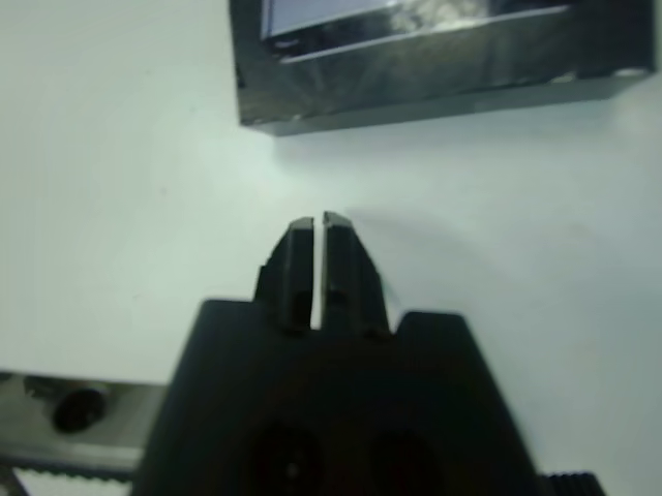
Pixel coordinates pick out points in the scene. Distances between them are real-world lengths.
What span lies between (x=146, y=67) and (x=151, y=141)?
3.7cm

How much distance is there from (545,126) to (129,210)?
21.1 cm

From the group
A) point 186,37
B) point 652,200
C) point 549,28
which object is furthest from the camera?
point 186,37

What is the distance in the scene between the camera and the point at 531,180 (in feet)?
0.372

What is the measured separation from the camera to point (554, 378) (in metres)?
0.125

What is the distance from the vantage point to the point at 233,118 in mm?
148

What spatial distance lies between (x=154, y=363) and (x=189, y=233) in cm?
10.2

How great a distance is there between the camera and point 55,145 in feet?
0.637

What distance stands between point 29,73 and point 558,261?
30.9 centimetres

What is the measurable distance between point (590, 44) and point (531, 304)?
0.090 metres

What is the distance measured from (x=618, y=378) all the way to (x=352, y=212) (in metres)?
0.125

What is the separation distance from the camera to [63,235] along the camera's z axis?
21.2 cm

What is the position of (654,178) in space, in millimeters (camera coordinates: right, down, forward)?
(116, -25, 100)

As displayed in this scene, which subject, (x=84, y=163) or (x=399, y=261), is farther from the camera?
(x=84, y=163)

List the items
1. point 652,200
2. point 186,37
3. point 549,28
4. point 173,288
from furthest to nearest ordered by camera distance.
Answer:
1. point 173,288
2. point 186,37
3. point 652,200
4. point 549,28

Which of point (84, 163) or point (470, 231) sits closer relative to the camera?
point (470, 231)

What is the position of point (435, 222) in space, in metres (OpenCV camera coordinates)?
(0.051, -0.012, 0.129)

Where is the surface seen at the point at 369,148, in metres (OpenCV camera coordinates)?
(0.023, -0.044, 0.131)

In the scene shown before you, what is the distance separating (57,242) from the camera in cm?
21.6

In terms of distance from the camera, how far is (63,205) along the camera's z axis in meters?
0.205

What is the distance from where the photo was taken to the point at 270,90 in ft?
0.359

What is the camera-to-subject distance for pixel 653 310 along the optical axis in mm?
108

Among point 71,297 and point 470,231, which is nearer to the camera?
point 470,231
